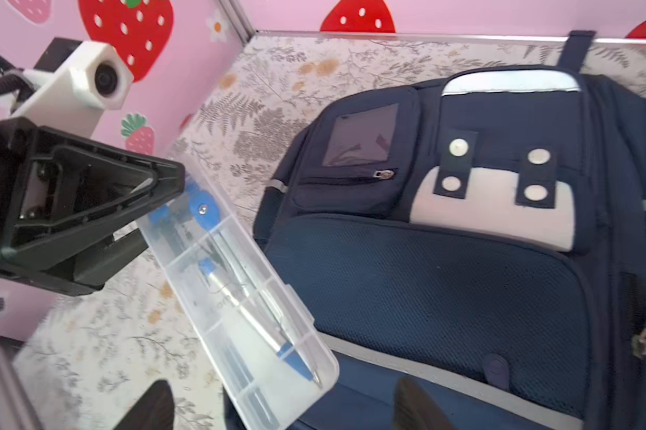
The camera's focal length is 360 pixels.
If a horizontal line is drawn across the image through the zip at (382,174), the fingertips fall below it.
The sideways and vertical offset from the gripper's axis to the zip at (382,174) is 10.0 centimetres right and 4.8 centimetres down.
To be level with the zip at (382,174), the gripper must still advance 25.5 centimetres.
